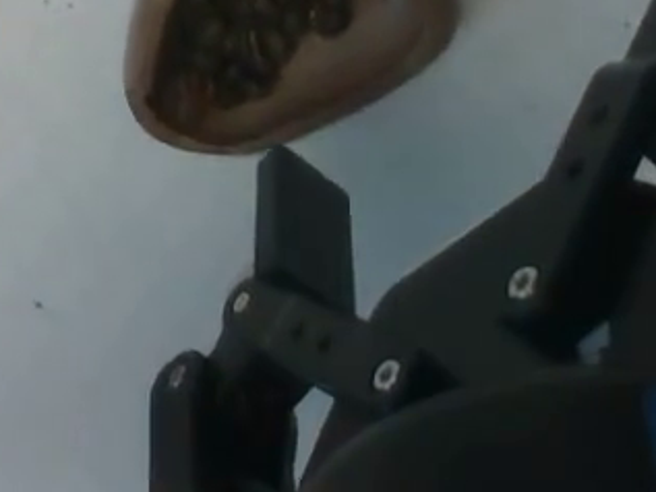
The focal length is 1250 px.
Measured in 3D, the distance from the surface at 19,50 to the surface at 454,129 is 125 mm.
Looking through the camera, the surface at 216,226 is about 393 mm away.
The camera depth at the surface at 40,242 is 401 mm.
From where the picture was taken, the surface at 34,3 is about 340 mm away.
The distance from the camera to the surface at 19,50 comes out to 351 mm.
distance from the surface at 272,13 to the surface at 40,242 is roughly 121 mm
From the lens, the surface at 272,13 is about 331 mm away.
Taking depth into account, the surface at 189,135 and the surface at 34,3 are 55 mm apart.
